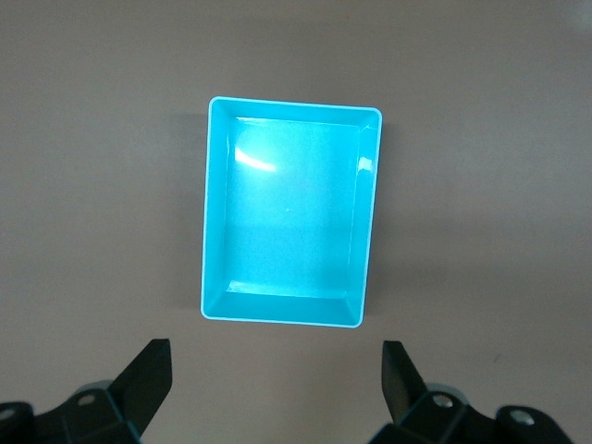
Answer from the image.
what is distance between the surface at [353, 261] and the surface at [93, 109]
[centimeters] 49.8
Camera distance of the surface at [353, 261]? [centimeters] 60.2
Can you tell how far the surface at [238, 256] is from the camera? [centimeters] 62.4
